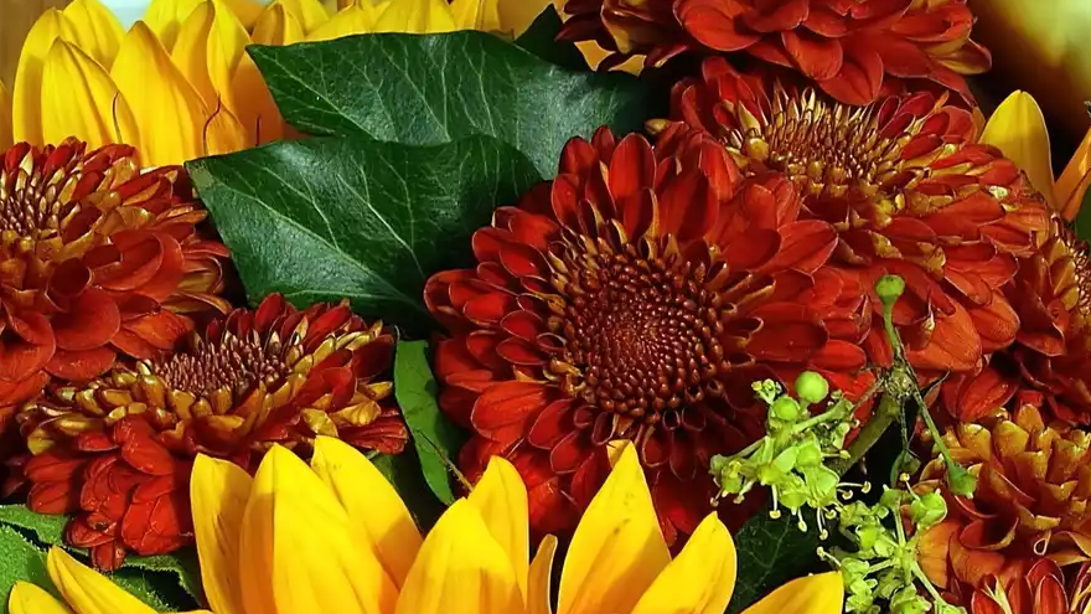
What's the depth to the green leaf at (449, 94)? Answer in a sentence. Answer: I'd say 44.6 cm.
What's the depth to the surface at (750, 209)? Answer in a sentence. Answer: I'd say 40.1 cm.
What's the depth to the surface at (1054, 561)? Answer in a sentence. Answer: I'd say 39.7 cm.
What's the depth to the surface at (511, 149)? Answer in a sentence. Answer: I'd say 43.9 cm.
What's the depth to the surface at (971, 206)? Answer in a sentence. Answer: I'd say 40.9 cm.
